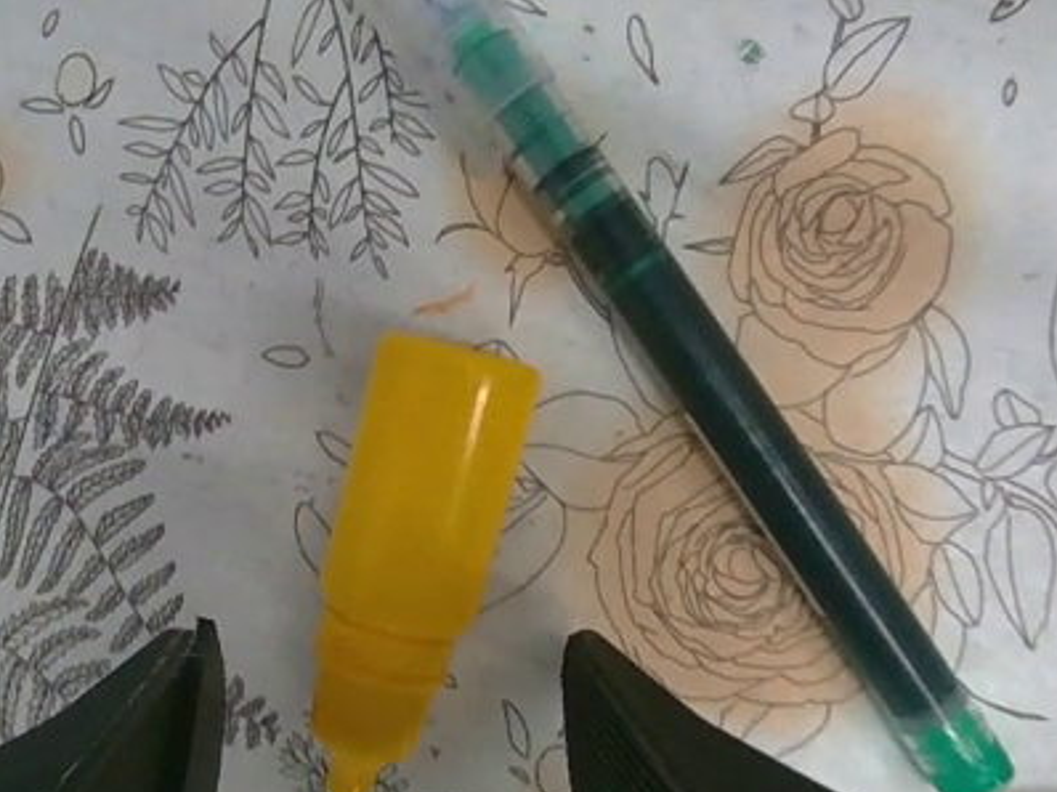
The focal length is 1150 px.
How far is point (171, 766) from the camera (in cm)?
11.3
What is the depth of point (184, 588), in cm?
16.4
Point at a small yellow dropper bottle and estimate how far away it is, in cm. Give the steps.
Position in the image: (450, 392)
Opposite edges: (328, 556), (483, 594)
Apparent size = √((483 - 328)² + (594 - 556)²) = 160 px
Real size ≈ 2.0 cm
Distance from the camera = focal length · real size / apparent size = 1150 · 2.0 / 160 = 14.4 cm
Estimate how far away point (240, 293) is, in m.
0.157
